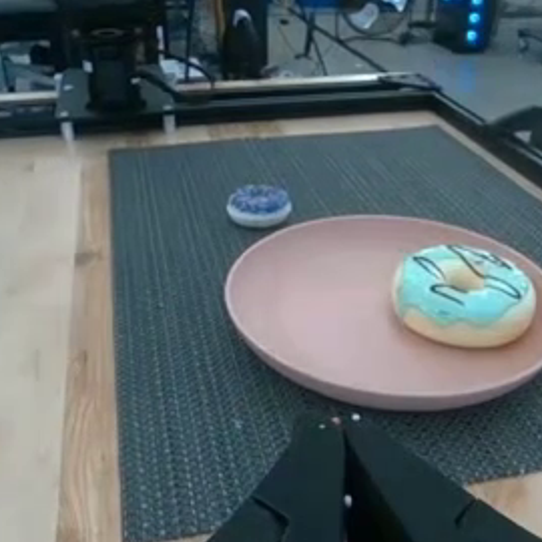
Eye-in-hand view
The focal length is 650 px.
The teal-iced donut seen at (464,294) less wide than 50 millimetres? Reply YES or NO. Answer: NO.
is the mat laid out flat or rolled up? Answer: the mat is laid out flat on the table.
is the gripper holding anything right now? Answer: no, nothing
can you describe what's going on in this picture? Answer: a pink plate sits on a dark woven mat on a wooden table, with a teal-iced donut on the plate and a smaller donut-like thing with a blue-purple top on the mat behind it. black gripper fingers poke in from the bottom edge. behind the table there's a black and metal frame, with cables, stands and other gear on the floor.
